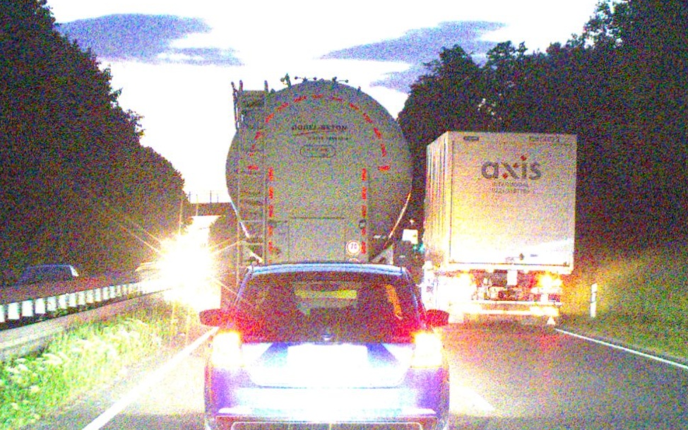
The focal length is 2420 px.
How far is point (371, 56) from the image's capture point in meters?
31.3

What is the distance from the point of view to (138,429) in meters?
20.5

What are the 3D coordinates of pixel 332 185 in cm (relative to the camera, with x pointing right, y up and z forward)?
(-15, 37, 3103)

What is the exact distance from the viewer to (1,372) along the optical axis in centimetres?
2235

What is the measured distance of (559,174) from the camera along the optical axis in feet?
154

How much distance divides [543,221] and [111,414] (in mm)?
25274

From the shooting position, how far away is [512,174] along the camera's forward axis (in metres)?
47.0

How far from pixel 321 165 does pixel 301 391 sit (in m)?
15.8

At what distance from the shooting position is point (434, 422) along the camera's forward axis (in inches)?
605

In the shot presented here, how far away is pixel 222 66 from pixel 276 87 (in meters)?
0.91

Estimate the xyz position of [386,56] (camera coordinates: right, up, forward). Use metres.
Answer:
(0.55, 2.02, 31.11)

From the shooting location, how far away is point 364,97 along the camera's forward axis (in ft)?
102

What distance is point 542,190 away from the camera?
47.0 metres

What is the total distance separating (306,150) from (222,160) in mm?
1092

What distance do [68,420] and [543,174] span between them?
26606 millimetres

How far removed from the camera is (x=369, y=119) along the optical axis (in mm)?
31224

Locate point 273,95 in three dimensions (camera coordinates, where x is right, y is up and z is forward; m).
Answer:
(-0.93, 1.57, 32.03)
